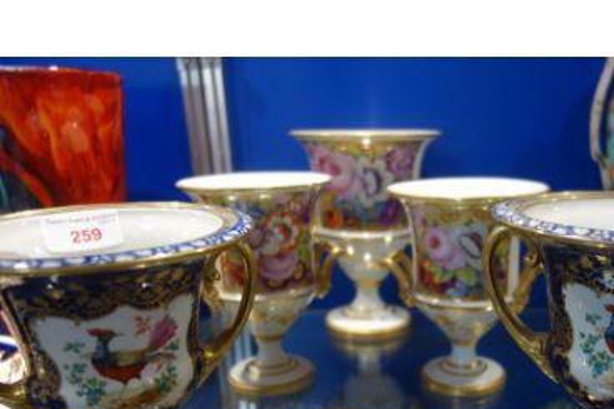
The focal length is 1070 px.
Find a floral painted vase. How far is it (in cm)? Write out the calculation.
Location: (272, 267)
Opposite edges: (264, 172), (279, 393)
Apparent span = √((279 - 264)² + (393 - 172)²) = 222 px
Actual span ≈ 10.9 cm
Depth = focal length · actual span / apparent span = 1070 · 10.9 / 222 = 52.5 cm
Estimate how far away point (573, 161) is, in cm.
63.4
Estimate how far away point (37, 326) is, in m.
0.387
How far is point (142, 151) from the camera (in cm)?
64.3
